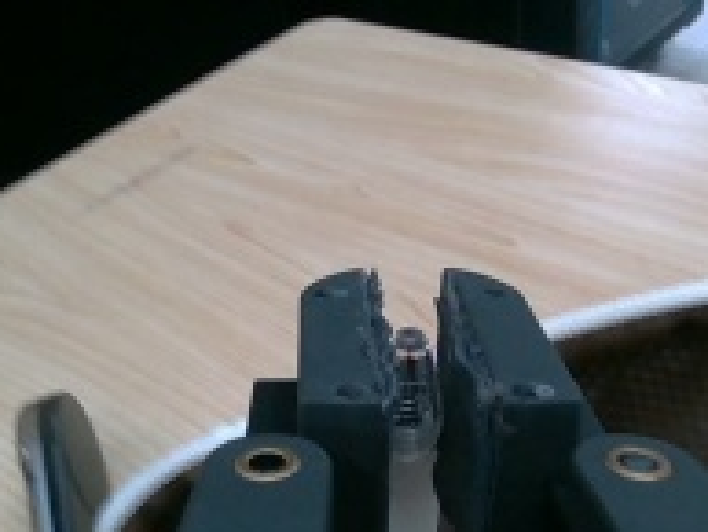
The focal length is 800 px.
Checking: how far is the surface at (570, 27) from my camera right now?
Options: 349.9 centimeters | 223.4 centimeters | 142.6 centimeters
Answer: 142.6 centimeters
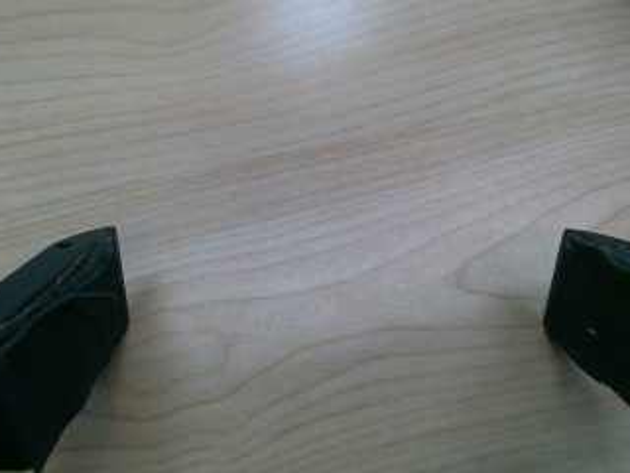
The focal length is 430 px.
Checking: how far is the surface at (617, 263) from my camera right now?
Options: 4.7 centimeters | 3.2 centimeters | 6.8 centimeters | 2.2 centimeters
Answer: 6.8 centimeters
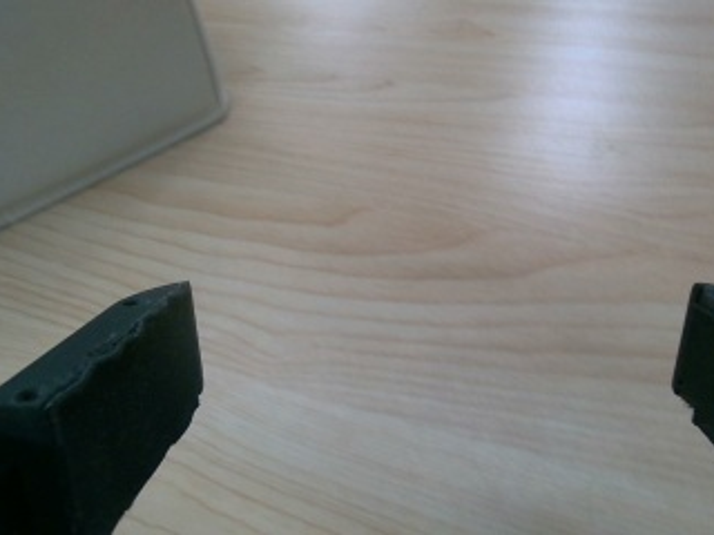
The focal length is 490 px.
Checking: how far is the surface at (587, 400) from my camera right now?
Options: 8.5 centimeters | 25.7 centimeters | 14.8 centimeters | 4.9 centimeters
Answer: 14.8 centimeters
